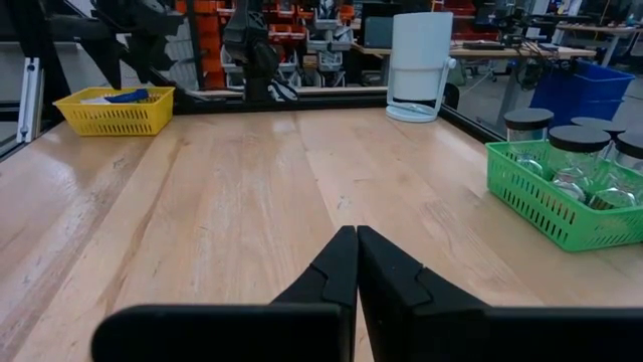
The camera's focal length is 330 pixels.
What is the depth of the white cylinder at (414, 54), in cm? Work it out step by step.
True size ≈ 9.6 cm
Edge pixels: (392, 53), (446, 57)
Size in pixels = sqrt((446 - 392)^2 + (57 - 53)^2) = 54 px
Distance from the camera = focal length * true size / size in pixels = 330 * 9.6 / 54 = 58.7 cm
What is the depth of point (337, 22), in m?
2.029
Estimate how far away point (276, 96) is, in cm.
68.5
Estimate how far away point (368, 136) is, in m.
0.561
